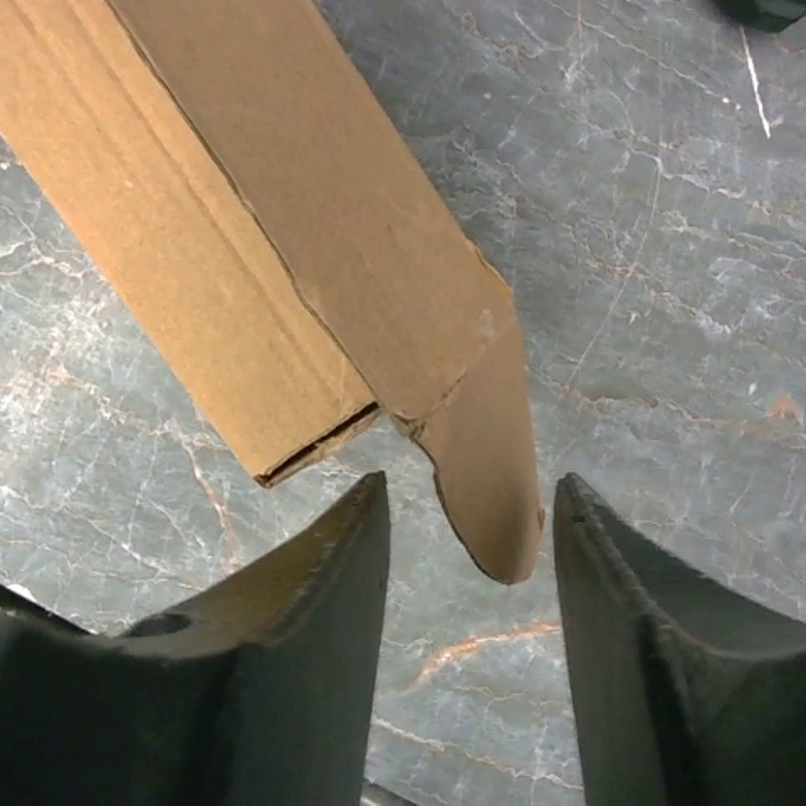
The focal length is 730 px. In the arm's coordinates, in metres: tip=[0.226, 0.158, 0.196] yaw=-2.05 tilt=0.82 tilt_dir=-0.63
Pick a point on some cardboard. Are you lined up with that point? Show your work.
Cardboard: pixel (187, 116)
Going straight down, the gripper lands at: (409, 410)
Offset right in the image ≈ -0.050 m
Offset up in the image ≈ 0.066 m
Image right, in the arm's axes = (cos(yaw), sin(yaw)) = (cos(-2.05), sin(-2.05)) = (-0.461, -0.887)
Image up, in the arm's axes = (-sin(yaw), cos(yaw)) = (0.887, -0.461)
Move = offset right · image right + offset up · image up = -0.050 · (-0.461, -0.887) + 0.066 · (0.887, -0.461) = (0.082, 0.014) m
Target = tip + move = (0.226, 0.158) + (0.082, 0.014) = (0.308, 0.172) m
Distance to move = √(0.082² + 0.014²) = 0.083 m
Lined up (within 0.02 m)? 0.083 ≥ 0.02, so no
